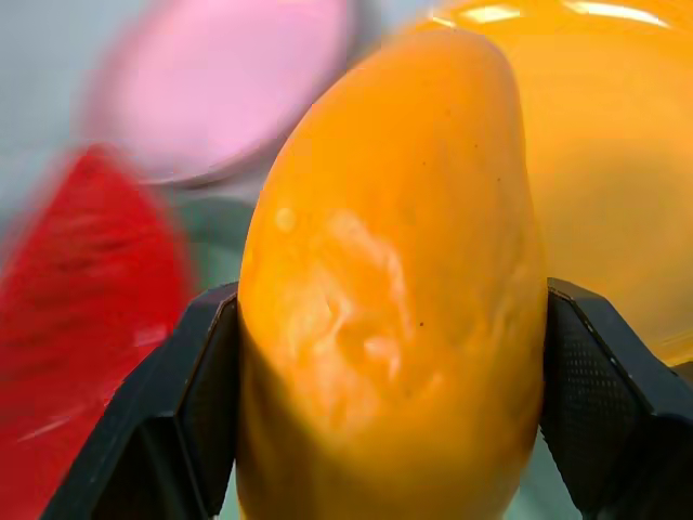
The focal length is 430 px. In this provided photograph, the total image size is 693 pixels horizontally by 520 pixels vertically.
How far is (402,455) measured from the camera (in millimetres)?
61

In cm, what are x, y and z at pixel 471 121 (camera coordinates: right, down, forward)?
(2.2, -2.3, 7.3)

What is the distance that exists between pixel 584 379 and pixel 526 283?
0.68 inches

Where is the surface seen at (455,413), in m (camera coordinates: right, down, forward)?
(0.017, 0.022, 0.062)

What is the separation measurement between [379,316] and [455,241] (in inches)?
0.65

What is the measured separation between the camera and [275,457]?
0.067 metres

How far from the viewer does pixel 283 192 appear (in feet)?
0.239

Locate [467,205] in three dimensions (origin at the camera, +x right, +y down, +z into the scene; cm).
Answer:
(2.0, -0.8, 6.7)

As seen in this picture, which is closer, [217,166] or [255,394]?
[255,394]

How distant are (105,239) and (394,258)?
15.0 cm

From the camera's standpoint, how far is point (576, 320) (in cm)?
7.0

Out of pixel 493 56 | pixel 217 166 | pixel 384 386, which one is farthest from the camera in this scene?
pixel 217 166

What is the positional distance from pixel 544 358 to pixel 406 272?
3.7 centimetres

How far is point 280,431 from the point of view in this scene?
0.066 m

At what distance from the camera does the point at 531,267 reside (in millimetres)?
72

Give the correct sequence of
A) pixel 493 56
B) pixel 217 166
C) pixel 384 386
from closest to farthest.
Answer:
pixel 384 386, pixel 493 56, pixel 217 166

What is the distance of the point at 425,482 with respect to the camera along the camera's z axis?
0.062 meters

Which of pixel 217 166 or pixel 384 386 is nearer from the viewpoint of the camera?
pixel 384 386

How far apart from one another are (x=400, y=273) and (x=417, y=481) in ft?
0.099

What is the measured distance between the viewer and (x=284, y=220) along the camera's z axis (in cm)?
7.1

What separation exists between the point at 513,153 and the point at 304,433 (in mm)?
59

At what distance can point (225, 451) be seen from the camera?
0.231 feet

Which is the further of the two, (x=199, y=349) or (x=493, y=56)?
(x=493, y=56)
